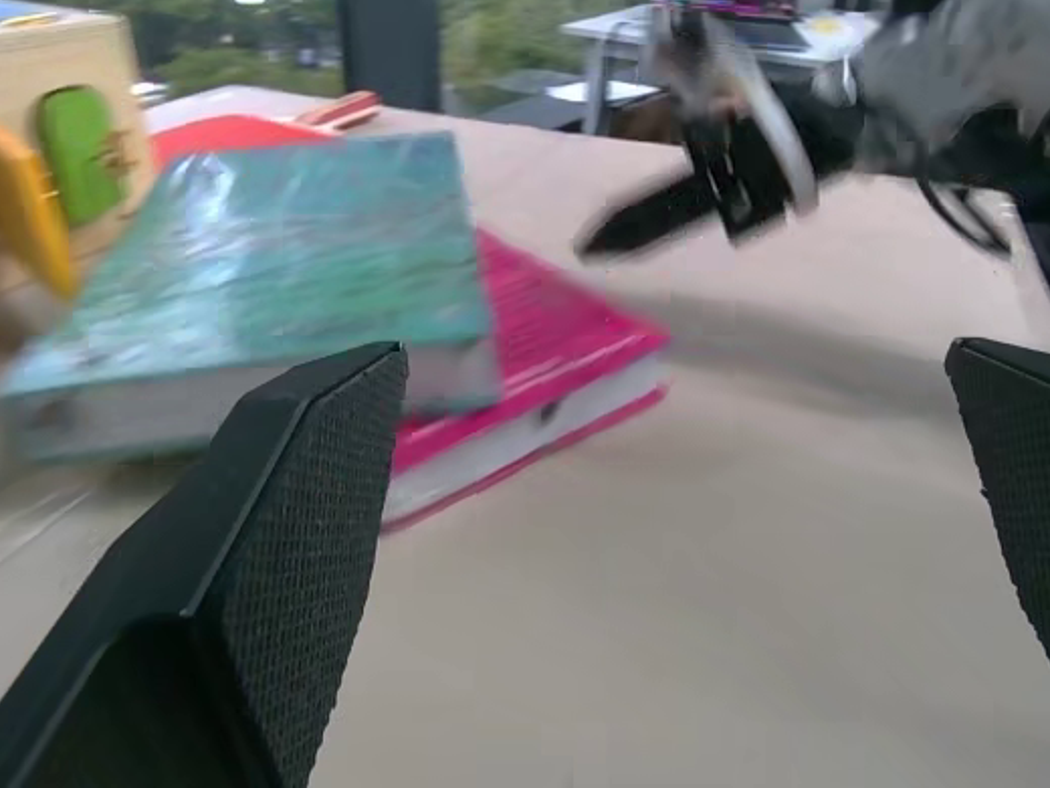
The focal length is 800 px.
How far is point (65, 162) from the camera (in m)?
0.416
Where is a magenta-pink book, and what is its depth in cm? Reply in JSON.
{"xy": [562, 338], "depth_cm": 35.0}
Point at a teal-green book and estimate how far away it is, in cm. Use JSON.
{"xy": [263, 261], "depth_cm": 34.9}
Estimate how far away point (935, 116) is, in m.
0.342
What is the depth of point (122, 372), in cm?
27.3
